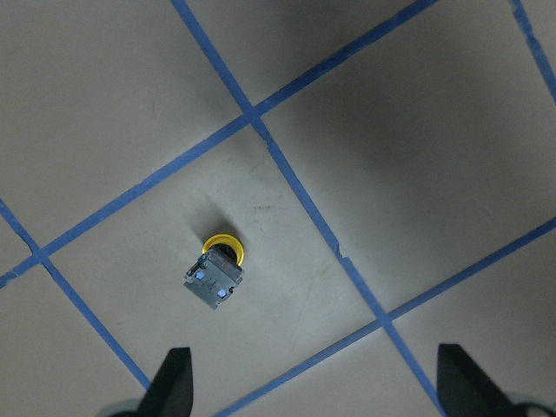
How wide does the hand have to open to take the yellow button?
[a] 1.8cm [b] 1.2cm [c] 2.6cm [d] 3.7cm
d
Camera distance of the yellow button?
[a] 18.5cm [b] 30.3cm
b
